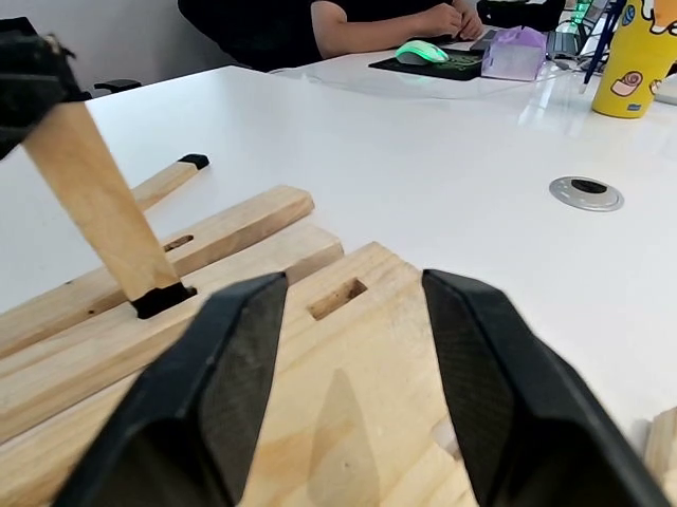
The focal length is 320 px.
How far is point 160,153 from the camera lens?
0.387 meters

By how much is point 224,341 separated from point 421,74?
2.420 ft

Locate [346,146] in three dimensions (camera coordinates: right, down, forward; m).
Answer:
(0.005, -0.150, 0.391)

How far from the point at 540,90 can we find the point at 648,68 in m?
0.168

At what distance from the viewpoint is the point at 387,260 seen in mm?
200

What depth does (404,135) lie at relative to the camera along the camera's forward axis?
41.2 cm

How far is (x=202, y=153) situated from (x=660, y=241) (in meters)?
0.448

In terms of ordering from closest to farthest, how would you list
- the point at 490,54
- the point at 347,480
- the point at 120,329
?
the point at 347,480
the point at 120,329
the point at 490,54

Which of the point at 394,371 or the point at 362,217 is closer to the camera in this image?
the point at 394,371

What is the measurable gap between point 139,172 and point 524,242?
1.262ft

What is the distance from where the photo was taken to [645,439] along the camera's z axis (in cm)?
14.1

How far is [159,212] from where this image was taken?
29.1cm

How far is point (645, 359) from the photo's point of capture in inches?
6.66

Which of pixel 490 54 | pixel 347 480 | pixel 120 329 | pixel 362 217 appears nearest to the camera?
pixel 347 480

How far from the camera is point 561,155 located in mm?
352

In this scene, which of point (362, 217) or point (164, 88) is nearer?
point (362, 217)

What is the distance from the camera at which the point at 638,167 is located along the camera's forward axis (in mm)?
329

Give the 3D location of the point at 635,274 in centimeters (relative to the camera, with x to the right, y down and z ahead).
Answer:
(19.8, 0.3, 21.6)

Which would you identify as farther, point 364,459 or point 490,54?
point 490,54

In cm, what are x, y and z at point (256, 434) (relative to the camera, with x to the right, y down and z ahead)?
(-2.1, 4.0, 7.8)

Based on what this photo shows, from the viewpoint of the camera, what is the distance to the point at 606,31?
435mm

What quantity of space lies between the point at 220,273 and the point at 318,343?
0.296ft

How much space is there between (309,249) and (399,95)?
1.471ft
